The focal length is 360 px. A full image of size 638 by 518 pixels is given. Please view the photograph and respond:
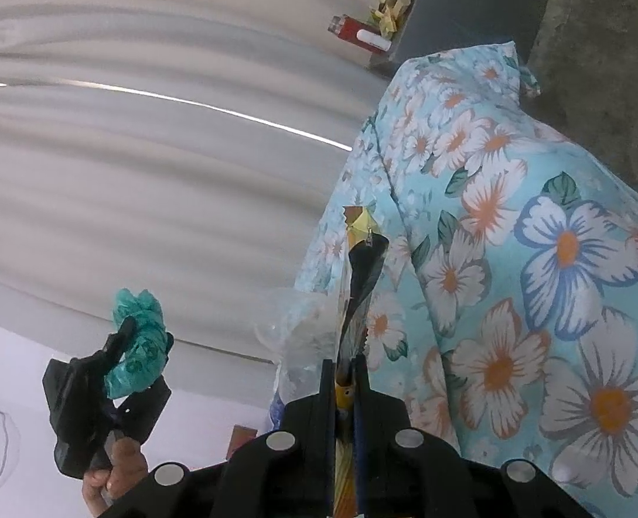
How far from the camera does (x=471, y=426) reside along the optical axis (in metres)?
0.15

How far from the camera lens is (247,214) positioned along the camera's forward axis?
50.11 inches

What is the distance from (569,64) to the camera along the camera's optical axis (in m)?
0.68

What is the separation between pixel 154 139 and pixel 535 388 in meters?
1.30

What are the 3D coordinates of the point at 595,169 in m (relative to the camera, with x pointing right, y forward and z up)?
(0.164, 0.165, 0.057)

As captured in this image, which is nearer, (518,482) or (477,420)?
(518,482)

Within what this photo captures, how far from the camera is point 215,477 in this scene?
0.07 metres

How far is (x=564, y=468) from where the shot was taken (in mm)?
92

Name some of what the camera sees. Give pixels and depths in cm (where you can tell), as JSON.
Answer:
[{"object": "teal bag", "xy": [139, 347]}, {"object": "light blue flowered cover", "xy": [549, 335], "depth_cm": 12.5}]

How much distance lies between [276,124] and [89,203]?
782 mm

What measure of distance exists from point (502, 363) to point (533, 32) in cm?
114.6

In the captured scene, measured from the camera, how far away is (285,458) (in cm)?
7.1

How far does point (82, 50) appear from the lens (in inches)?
37.26

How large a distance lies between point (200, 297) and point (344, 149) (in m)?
0.79

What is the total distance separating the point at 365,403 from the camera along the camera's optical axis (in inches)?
3.58

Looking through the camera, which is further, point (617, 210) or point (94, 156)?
point (94, 156)

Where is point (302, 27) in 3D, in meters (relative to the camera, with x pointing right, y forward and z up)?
(-0.069, 1.055, 0.797)

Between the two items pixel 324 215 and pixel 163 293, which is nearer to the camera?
pixel 324 215
